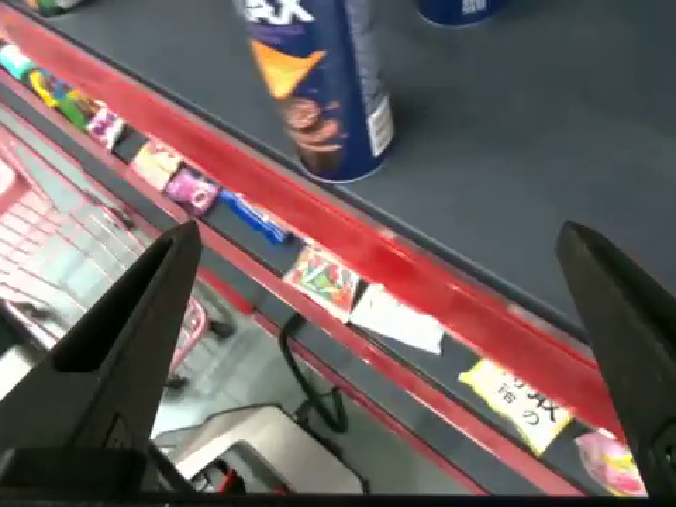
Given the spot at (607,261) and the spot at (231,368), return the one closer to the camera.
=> The spot at (607,261)
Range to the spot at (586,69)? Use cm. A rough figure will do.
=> 30 cm
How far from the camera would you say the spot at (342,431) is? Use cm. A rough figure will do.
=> 108 cm
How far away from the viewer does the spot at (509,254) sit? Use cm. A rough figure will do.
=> 25 cm
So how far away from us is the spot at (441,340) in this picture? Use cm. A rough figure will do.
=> 65 cm
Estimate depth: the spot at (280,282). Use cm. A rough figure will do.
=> 75 cm
